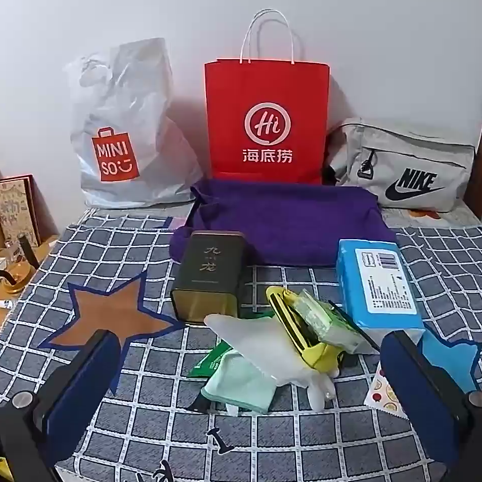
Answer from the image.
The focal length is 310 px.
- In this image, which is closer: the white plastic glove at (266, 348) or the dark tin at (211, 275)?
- Comparing the white plastic glove at (266, 348) and the dark tin at (211, 275), the smaller distance from the camera belongs to the white plastic glove.
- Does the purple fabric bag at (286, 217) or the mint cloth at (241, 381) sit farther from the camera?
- Between the mint cloth at (241, 381) and the purple fabric bag at (286, 217), the one that lies farther from the camera is the purple fabric bag.
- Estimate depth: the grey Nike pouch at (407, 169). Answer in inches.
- Relative to the camera, the grey Nike pouch at (407, 169) sits at a depth of 22.4in.
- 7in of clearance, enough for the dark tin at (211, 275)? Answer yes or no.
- yes
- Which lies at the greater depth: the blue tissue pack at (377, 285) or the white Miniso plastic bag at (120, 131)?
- When the blue tissue pack at (377, 285) and the white Miniso plastic bag at (120, 131) are compared by camera distance, the farther is the white Miniso plastic bag.
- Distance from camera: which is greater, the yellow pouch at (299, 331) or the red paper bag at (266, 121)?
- Seen from the camera, of the yellow pouch at (299, 331) and the red paper bag at (266, 121) the further one is the red paper bag.
